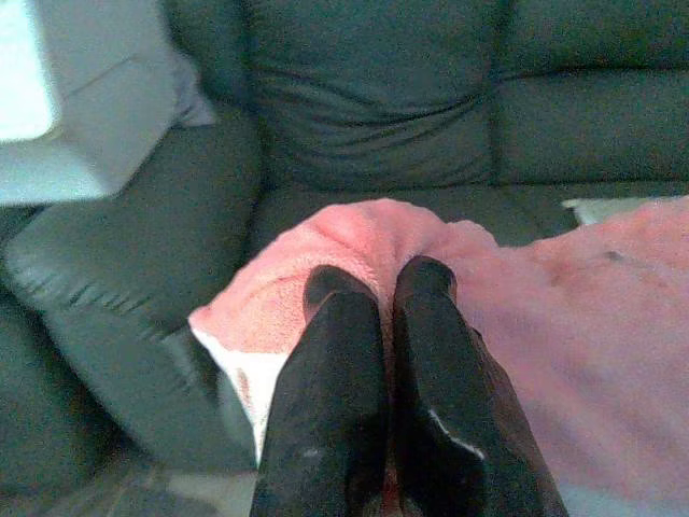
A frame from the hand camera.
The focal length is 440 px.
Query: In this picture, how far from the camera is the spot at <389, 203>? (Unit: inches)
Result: Looks like 4.9 in.
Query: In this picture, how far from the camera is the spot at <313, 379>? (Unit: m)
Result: I'd estimate 0.061 m.
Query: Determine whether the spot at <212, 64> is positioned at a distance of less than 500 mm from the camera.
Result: no
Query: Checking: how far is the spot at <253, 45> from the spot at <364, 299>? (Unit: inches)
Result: approx 35.7 in
